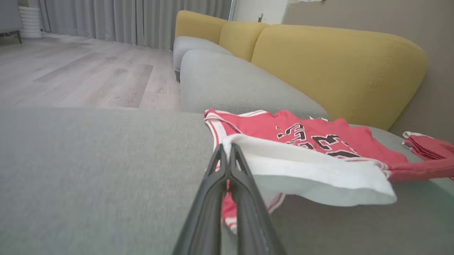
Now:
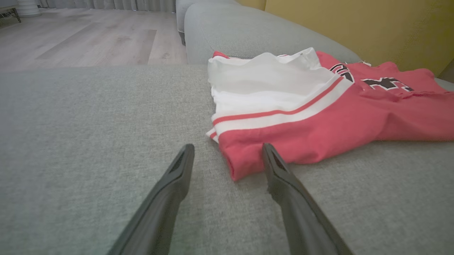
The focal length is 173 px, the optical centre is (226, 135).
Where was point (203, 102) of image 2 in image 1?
[200, 149]
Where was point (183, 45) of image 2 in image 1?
[178, 82]
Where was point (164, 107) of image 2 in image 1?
[174, 151]
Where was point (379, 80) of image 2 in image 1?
[325, 136]
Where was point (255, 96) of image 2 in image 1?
hidden
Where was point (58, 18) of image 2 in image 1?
[59, 44]
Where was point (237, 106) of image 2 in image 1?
hidden
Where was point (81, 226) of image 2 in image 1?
[131, 225]
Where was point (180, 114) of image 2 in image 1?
[185, 157]
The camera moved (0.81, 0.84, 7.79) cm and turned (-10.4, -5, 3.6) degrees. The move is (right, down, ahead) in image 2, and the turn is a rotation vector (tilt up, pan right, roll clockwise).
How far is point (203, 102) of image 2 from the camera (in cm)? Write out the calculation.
Same point in image 1: (200, 149)
Lens distortion: small
Corrected for the turn = (200, 149) rotated by (10.4, 5, -3.6) degrees = (215, 119)
Disparity in y = 119 − 102 = 17 px
Pixels from centre = 119 − 135 = -16 px
Depth = (focal length × move down − pixels from centre × move ahead) ÷ disparity = (173 × 0.84 − (-16) × 7.79) ÷ 17 = (145.32 − (-124.64)) ÷ 17 = 269.96 ÷ 17 = 15.9 cm
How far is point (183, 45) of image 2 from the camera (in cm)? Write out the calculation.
Same point in image 1: (178, 82)
Lens distortion: small
Corrected for the turn = (178, 82) rotated by (10.4, 5, -3.6) degrees = (187, 50)
Disparity in y = 50 − 45 = 5 px, too small to triangulate
Depth by eye ≈ 151.7 cm
